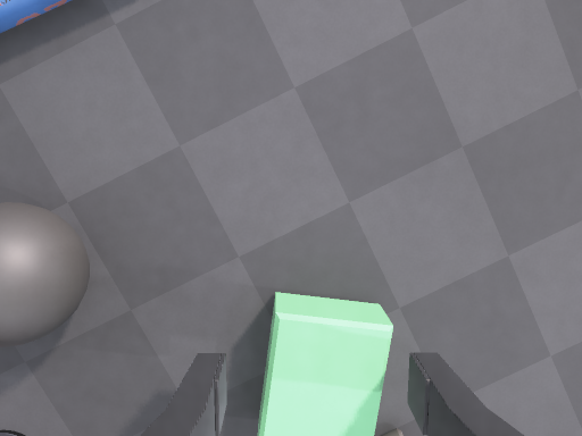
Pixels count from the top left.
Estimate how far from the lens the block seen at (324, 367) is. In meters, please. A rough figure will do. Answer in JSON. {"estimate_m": 0.13}
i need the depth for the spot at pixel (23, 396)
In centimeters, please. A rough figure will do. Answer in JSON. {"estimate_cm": 16}
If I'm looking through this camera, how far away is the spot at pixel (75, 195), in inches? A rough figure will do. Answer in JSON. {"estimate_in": 6}
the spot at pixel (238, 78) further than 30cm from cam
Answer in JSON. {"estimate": false}
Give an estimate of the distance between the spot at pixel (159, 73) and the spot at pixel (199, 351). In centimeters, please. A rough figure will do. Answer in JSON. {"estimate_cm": 9}
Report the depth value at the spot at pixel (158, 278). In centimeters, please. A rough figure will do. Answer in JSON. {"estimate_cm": 15}
